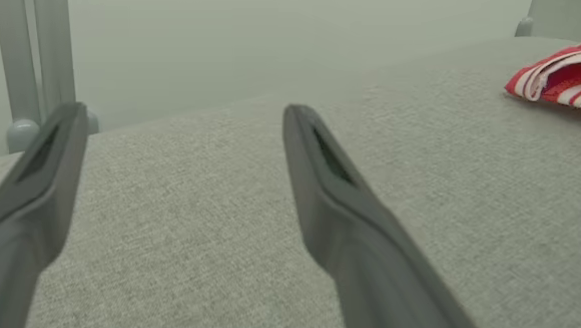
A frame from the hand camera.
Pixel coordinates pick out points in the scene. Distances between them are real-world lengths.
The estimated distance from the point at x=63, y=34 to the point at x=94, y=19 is 4.0cm.
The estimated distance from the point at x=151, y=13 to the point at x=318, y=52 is 29.4cm.
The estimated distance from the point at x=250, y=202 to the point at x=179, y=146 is 6.7cm.
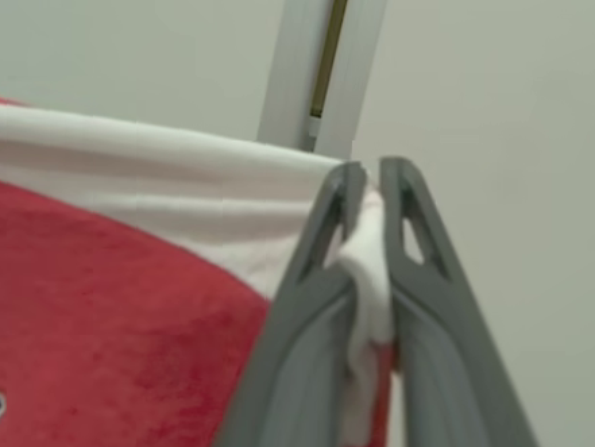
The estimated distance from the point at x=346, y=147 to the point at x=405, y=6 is 12.0cm.
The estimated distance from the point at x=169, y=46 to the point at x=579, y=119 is 33.7cm.
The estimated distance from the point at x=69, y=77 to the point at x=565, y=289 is 45.0cm.
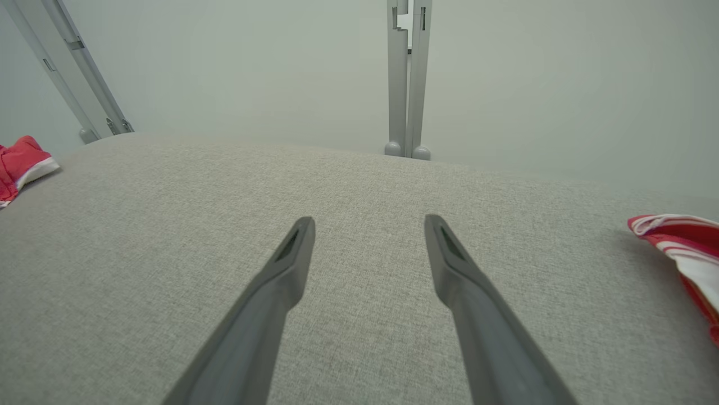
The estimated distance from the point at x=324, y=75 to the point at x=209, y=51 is 32.2cm.
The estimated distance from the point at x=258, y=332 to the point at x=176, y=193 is 29.3cm.
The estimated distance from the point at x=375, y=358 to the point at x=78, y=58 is 123.5cm.
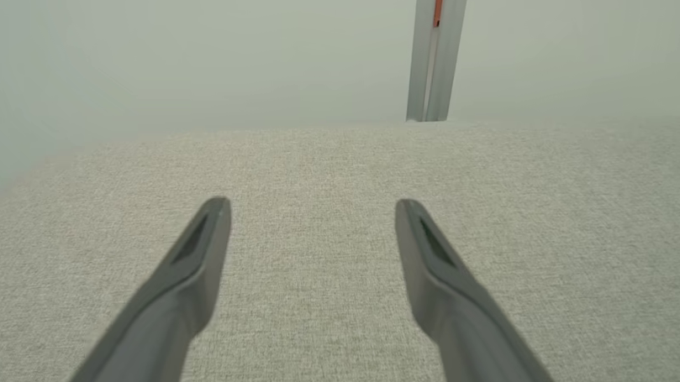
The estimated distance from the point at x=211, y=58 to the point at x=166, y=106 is 13.0cm.
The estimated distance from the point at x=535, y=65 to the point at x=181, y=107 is 64.5cm.
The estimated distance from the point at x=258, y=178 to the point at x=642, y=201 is 30.4cm.
